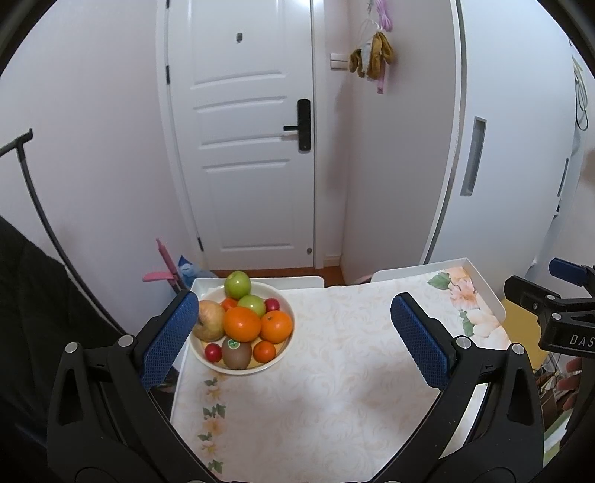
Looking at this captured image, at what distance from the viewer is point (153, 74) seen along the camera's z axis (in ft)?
2.559

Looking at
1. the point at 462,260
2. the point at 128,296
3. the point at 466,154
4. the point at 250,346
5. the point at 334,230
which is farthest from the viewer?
the point at 334,230

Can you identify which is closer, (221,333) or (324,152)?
(221,333)

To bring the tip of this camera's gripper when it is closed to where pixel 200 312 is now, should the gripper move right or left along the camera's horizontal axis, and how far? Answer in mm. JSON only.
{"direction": "left", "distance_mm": 147}

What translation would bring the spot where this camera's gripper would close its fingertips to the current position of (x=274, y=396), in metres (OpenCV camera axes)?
(-0.031, 0.214, 0.139)

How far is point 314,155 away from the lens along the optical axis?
3.781ft

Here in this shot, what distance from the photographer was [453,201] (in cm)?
44.6

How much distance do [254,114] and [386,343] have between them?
1077 millimetres

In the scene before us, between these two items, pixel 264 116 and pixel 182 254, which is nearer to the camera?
pixel 264 116

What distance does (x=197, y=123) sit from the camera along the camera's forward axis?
1.014m

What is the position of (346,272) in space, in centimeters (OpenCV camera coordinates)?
(32.4, 28.4, 142.1)

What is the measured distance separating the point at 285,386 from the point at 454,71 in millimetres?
637

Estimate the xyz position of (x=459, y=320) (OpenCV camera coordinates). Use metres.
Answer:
(0.333, 0.187, 0.347)

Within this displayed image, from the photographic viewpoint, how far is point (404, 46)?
1.392 feet

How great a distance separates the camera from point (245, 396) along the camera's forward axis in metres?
0.267

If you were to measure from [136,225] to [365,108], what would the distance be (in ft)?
3.537

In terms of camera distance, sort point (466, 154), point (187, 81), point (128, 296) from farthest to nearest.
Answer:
point (187, 81), point (128, 296), point (466, 154)

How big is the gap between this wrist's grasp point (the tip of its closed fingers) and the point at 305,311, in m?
0.303

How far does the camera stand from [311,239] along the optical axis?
4.759ft

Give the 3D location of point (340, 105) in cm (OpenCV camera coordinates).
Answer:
(22.3, -60.9, 101.0)

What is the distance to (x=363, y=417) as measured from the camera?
0.230 meters

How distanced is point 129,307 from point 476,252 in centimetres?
125.2

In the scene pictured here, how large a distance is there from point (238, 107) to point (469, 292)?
1168 mm

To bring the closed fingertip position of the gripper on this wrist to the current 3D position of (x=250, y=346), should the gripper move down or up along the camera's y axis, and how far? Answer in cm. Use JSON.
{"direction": "down", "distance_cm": 14.8}

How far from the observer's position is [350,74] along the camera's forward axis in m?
0.917

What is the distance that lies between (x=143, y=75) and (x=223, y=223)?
3.172ft
